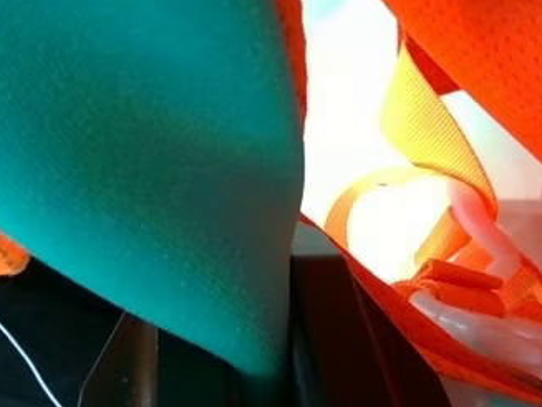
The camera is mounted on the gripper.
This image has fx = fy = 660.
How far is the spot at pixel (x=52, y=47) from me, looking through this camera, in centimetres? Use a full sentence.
Seen from the camera, the spot at pixel (x=52, y=47) lies at a depth of 5.2 centimetres.
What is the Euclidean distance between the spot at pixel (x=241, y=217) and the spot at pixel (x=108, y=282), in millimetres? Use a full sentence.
The straight-line distance between the spot at pixel (x=241, y=217) and the spot at pixel (x=108, y=282) is 14 millimetres.
